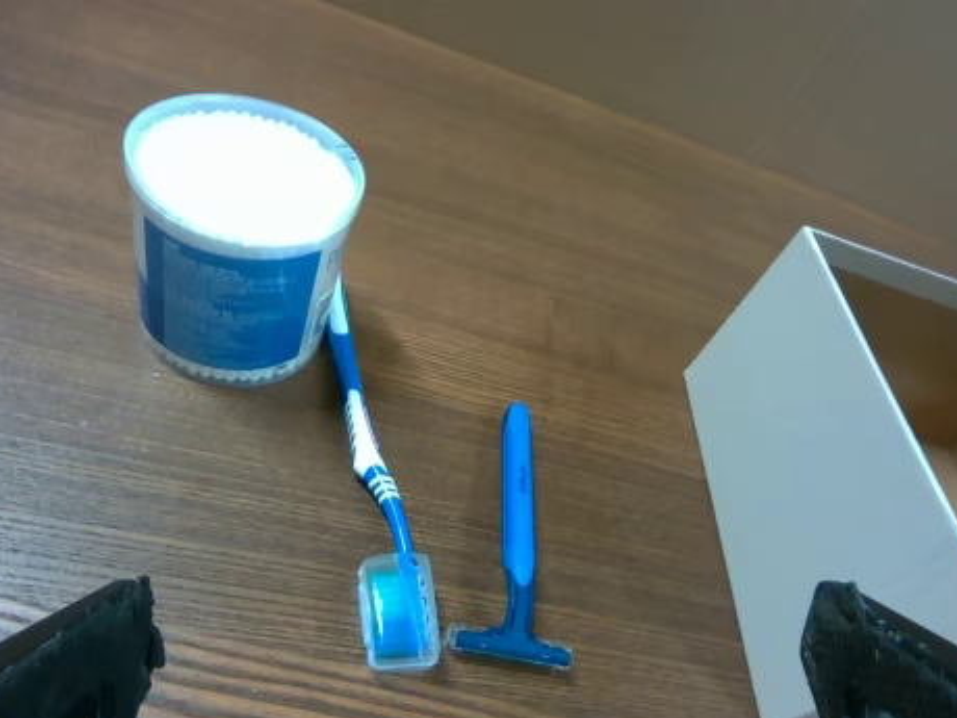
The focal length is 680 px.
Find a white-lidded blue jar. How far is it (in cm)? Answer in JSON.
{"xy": [244, 200], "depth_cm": 22.4}
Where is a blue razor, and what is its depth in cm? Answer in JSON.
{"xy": [508, 642], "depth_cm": 23.0}
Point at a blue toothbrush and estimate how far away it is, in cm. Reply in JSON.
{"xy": [396, 594], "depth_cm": 22.6}
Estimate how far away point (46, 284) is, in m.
0.27
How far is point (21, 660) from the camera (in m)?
0.07
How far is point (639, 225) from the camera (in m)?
0.46
